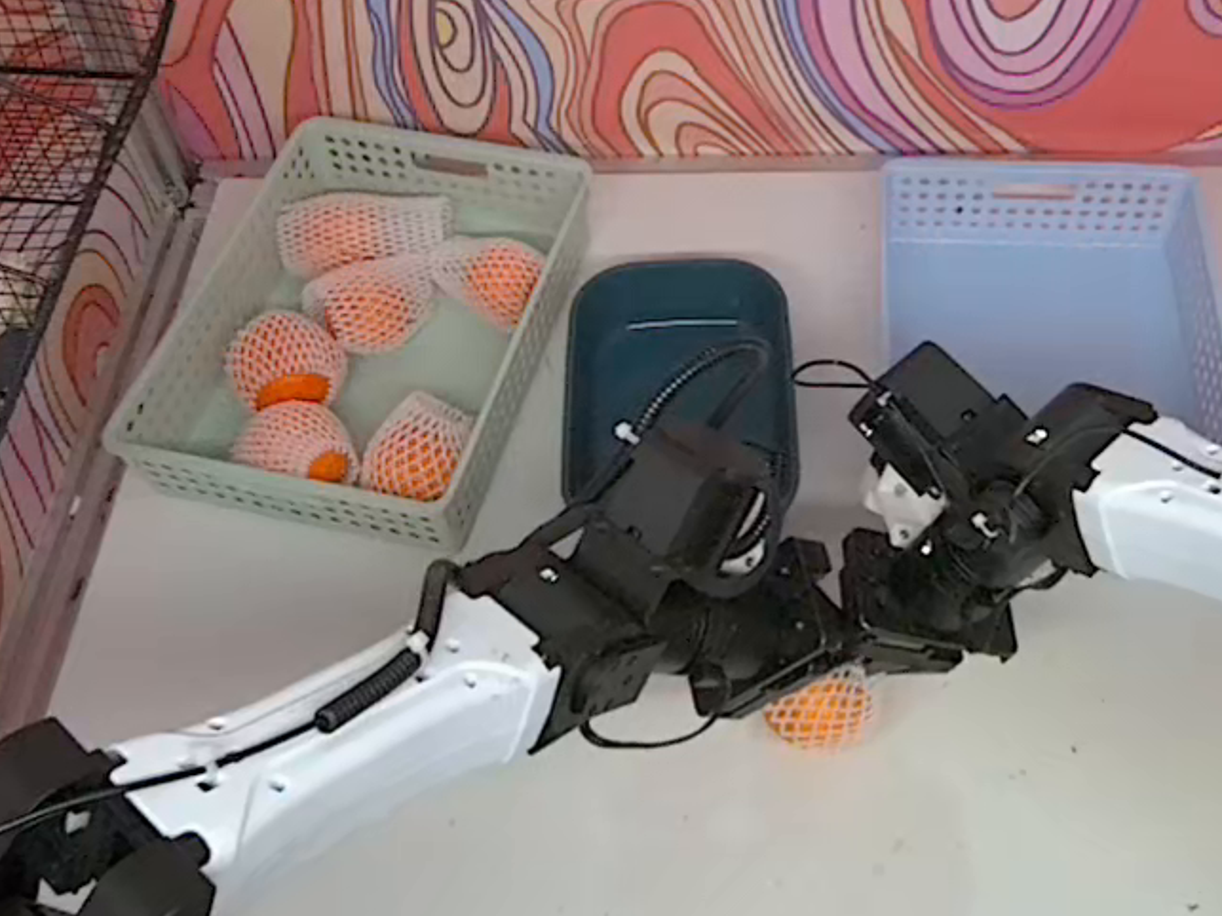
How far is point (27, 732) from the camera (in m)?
0.459
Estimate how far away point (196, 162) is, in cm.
125.3
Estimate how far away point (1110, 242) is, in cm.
115.4
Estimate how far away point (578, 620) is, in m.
0.610
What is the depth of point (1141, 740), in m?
0.895
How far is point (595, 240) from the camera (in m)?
1.179
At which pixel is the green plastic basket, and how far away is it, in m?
(177, 409), 1.025 m
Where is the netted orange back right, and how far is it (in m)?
(495, 276), 1.071 m
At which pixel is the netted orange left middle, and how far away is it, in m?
(278, 343), 1.010 m
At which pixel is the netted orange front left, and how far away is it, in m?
(301, 439), 0.956 m
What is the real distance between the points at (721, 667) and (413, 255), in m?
0.517
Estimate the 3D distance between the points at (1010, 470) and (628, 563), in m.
0.185
